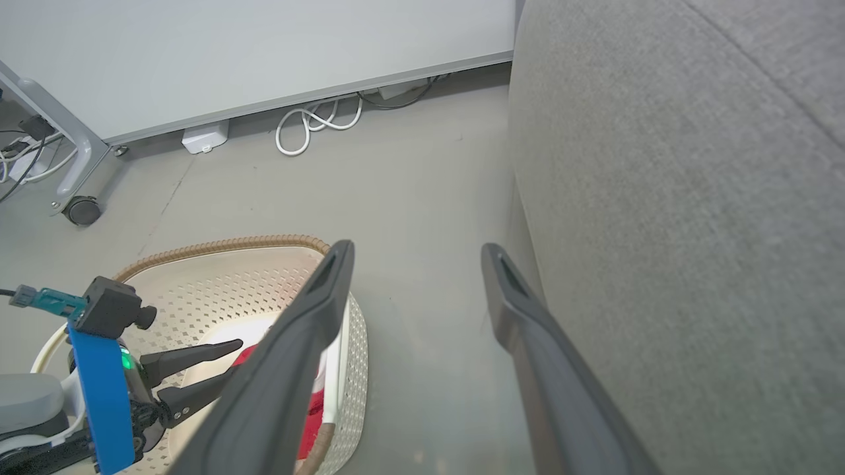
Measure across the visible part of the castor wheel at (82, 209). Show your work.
Real size: about 6.4 cm
Endpoints: (71, 221), (94, 199)
Size in the image = sqrt((94 - 71)^2 + (221 - 199)^2) = 32 px
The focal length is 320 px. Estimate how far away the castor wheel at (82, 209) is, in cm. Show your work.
Depth = focal length * real size / size in the image = 320 * 6.4 / 32 = 64.0 cm
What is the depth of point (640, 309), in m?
0.13
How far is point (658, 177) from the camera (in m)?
0.12
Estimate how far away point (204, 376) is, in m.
0.41
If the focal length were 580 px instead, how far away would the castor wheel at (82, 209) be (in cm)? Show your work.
Depth = focal length * real size / size in the image = 580 * 6.4 / 32 = 116.0 cm
